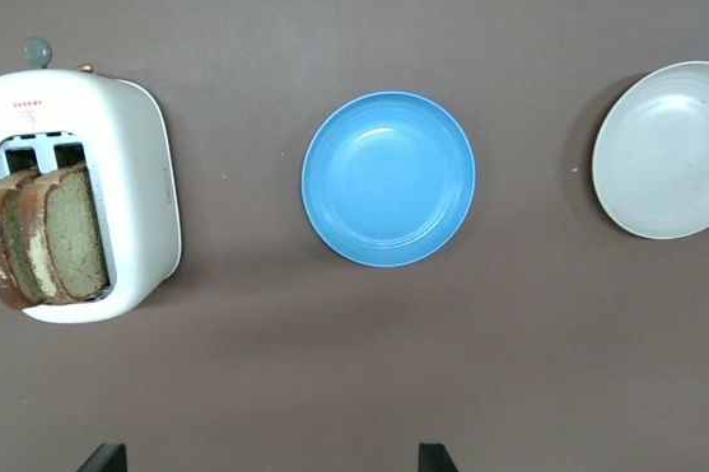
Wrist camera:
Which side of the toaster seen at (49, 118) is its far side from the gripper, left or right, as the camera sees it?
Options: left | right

left

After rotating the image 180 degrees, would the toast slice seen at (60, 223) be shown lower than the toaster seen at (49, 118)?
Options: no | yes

no

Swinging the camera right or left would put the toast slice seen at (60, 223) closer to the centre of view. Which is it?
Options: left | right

left

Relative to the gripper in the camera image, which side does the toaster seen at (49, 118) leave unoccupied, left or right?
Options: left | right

right

